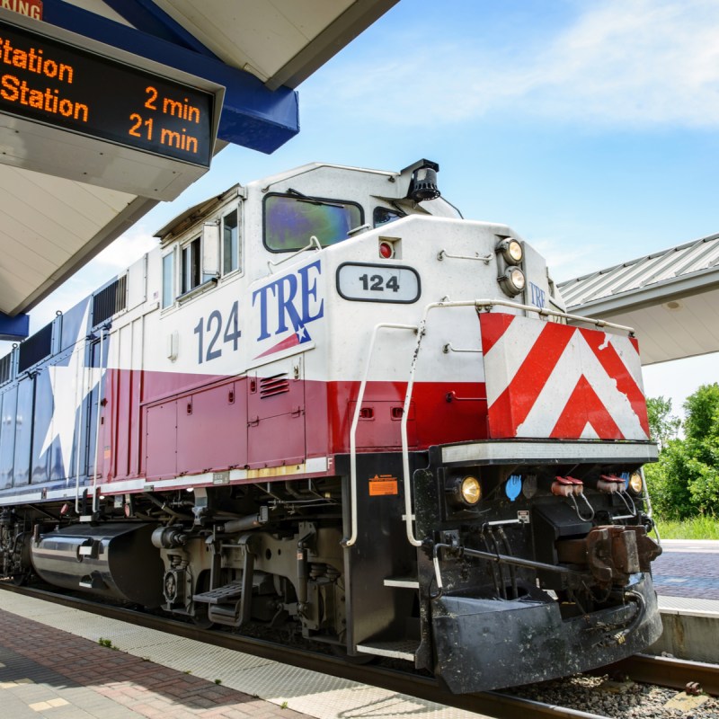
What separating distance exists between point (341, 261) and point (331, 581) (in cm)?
213

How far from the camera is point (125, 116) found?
502 centimetres

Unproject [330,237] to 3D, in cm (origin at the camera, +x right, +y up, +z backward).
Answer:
(-22, 93, -530)

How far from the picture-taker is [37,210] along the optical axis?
10680 millimetres

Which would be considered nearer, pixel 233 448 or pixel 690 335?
pixel 233 448

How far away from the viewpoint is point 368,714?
142 inches

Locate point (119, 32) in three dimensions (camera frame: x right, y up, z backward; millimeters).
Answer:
(-2152, 2925, -6223)

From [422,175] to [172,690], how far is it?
4078 millimetres

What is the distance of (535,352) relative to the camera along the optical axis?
4.30 metres

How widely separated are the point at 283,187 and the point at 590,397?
2.68 metres

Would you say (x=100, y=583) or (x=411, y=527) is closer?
(x=411, y=527)

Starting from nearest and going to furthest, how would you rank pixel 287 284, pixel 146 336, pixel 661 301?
pixel 287 284 < pixel 146 336 < pixel 661 301

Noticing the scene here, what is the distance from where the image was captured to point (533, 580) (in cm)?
415

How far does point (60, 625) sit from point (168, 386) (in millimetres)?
2672

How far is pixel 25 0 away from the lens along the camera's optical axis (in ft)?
17.3

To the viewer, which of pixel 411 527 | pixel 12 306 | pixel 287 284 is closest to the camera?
pixel 411 527

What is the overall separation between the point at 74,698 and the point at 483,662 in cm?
242

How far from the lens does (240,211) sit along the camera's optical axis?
5160 mm

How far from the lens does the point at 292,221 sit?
524 cm

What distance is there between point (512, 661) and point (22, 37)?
16.3 ft

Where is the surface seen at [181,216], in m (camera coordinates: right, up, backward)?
(-1.51, 1.21, -5.88)

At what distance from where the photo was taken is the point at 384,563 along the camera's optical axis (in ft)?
13.7
